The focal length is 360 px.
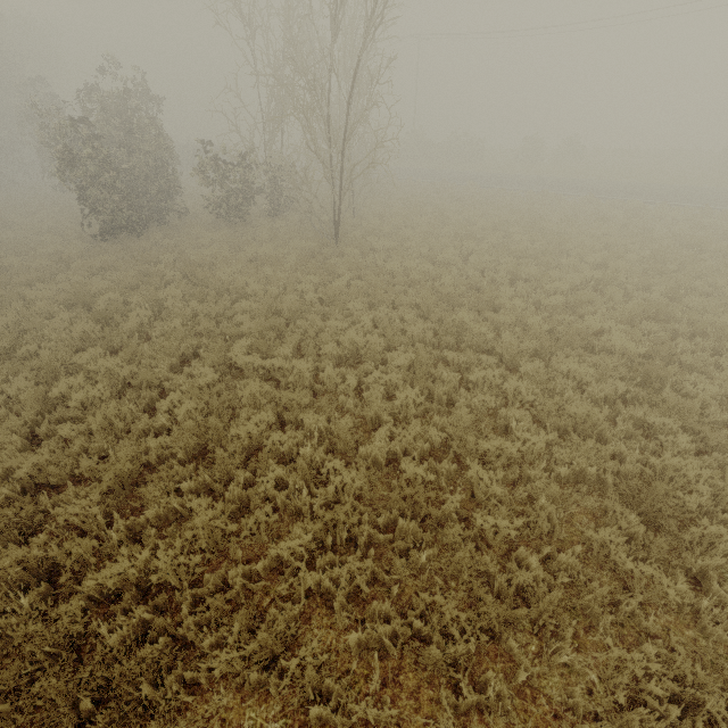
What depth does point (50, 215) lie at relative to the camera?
22297 millimetres

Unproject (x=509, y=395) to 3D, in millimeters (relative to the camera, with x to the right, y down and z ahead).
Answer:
(2700, 582, 6777)

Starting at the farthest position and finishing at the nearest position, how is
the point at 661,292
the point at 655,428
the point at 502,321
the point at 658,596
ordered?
1. the point at 661,292
2. the point at 502,321
3. the point at 655,428
4. the point at 658,596

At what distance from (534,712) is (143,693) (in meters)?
3.67

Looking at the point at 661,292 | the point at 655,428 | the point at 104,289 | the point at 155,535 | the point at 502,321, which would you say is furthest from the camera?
the point at 104,289

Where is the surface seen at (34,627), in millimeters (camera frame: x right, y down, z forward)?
(-3341, 2672, 3693)

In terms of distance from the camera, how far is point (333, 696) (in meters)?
3.42

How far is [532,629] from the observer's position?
3996 mm

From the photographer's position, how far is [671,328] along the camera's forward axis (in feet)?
29.5

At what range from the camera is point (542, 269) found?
12.4 meters

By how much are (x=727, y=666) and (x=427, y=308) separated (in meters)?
8.06

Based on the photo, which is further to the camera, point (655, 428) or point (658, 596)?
point (655, 428)

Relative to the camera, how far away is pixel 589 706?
11.0 ft

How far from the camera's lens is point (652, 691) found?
3383 mm

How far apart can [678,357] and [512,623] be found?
22.4 feet

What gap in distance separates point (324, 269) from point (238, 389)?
6.56m

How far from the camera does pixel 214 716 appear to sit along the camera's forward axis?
349cm

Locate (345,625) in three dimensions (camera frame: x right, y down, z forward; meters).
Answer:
(-0.21, 2.88, 4.02)

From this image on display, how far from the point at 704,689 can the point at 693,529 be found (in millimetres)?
1834

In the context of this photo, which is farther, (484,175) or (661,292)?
(484,175)

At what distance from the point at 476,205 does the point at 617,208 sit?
297 inches

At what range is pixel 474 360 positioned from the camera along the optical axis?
7.70 m

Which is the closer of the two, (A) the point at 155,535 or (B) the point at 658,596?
(B) the point at 658,596
